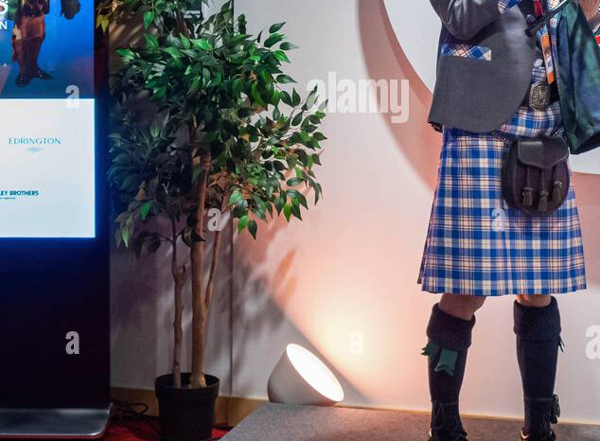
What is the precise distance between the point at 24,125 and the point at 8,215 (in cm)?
32

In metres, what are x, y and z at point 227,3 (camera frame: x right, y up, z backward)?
(-0.26, 0.78, -3.67)

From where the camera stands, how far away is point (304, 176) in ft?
11.6

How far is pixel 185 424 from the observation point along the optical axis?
144 inches

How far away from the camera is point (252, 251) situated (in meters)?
3.92

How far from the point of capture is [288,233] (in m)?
3.88

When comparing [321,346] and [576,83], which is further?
[321,346]

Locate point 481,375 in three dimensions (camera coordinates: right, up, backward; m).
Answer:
(0.65, -0.55, -3.72)

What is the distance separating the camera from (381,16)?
12.1 ft

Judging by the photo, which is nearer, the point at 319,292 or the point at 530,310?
the point at 530,310

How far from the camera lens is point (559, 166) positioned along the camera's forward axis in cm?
295

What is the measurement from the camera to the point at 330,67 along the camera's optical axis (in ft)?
12.4

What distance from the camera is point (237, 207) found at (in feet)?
11.3

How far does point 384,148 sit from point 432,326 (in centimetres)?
85

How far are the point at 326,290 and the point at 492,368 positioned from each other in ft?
2.20

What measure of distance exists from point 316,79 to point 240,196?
2.03ft

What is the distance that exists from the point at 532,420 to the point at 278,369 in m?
1.05

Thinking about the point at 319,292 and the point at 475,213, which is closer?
the point at 475,213

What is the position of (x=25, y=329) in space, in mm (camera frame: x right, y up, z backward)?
(-968, -382, -3745)

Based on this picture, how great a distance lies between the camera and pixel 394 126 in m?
3.74

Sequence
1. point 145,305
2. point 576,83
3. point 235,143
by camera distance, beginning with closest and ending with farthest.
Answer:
1. point 576,83
2. point 235,143
3. point 145,305

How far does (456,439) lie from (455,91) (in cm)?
104

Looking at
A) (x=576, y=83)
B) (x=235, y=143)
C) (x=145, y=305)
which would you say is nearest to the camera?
(x=576, y=83)
